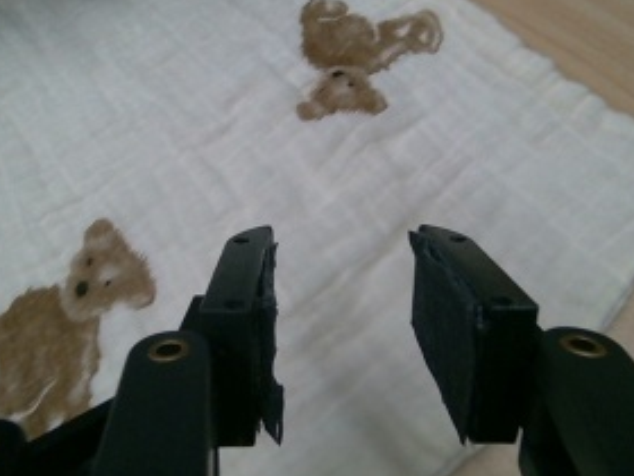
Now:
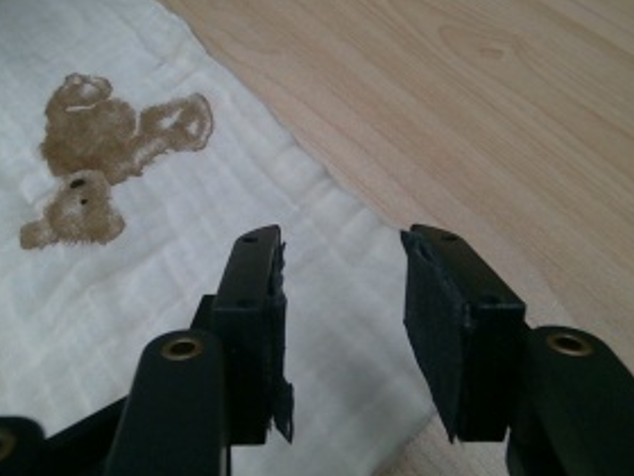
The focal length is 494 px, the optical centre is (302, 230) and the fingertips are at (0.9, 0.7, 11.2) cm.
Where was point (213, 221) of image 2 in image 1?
[458, 103]
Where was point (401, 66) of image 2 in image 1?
out of view
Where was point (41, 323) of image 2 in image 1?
[330, 171]
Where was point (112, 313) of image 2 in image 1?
[388, 165]
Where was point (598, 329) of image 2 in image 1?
out of view
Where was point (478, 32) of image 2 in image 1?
out of view
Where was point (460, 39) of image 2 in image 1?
out of view
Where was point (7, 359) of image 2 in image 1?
[307, 195]
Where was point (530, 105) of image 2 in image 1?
out of view
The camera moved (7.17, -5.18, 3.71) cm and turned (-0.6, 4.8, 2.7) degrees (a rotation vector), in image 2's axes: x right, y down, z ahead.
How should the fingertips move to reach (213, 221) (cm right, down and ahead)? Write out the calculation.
Match in image 1: (458, 103)
Lens distortion: small
Corrected for the turn = (458, 103) rotated by (0.6, -4.8, -2.7) degrees = (408, 94)
Disparity in x = 408 - 213 = 195 px
Pixels from centre = 408 - 302 = 106 px
Depth = (focal length * move right - pixels from centre * move ahead) / disparity = (494 * 7.17 - 106 * 3.71) / 195 = (3541.98 - 393.26) / 195 = 3148.72 / 195 = 16.1 cm
Right of the camera = (x - centre x) * depth / focal length = (213 - 302) * 16.1 / 494 = -2.9 cm
Down from the camera = (y - centre y) * depth / focal length = (221 - 230) * 16.1 / 494 = -0.3 cm
From the fingertips = (right, down, depth) - fingertips = (-2.9, -0.3, 16.1) - (0.9, 0.7, 11.2) = (-3.8, -1.0, 4.9) cm
Is that point where the fingertips would close? no
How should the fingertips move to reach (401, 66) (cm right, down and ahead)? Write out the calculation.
Match in image 1: out of view, so can't triangulate
Depth by eye ≈ 19.3 cm
Right of the camera = (x - centre x) * depth / focal length = (401 - 302) * 19.3 / 494 = 3.9 cm
Down from the camera = (y - centre y) * depth / focal length = (66 - 230) * 19.3 / 494 = -6.4 cm
From the fingertips = (right, down, depth) - fingertips = (3.9, -6.4, 19.3) - (0.9, 0.7, 11.2) = (3.0, -7.1, 8.1) cm
Is that point where the fingertips would close? no
